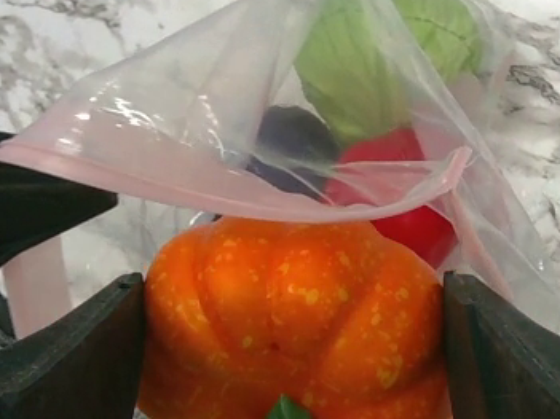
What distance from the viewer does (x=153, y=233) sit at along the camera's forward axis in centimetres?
45.2

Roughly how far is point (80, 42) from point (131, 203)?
0.140 meters

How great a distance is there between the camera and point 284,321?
12.2cm

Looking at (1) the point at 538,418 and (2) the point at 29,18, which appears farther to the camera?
(2) the point at 29,18

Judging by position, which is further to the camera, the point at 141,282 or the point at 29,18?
the point at 29,18

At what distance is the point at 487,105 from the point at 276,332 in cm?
27.9

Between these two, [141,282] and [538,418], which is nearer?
[538,418]

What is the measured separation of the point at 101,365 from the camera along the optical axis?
0.108 m

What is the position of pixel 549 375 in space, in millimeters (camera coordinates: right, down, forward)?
(37, 23, 83)

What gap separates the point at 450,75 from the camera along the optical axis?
311mm

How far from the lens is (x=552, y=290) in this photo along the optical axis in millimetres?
341

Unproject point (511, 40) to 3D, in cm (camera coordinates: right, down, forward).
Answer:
(13.9, -10.2, 36.5)

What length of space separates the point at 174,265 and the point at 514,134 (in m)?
0.282

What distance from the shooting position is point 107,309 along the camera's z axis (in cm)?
11.8

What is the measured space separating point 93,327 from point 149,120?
0.173 ft

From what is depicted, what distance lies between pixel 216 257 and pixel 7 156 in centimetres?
5.1

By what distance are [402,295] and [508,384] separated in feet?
0.115

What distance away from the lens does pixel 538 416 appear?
0.268 feet

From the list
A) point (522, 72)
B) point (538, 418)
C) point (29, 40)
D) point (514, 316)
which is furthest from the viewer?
point (29, 40)

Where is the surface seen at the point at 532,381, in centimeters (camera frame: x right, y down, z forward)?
(3.5, 2.4, 8.4)

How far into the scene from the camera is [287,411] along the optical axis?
129 millimetres

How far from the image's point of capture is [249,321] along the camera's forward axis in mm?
124

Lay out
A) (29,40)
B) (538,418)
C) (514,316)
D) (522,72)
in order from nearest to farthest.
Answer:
(538,418) < (514,316) < (522,72) < (29,40)
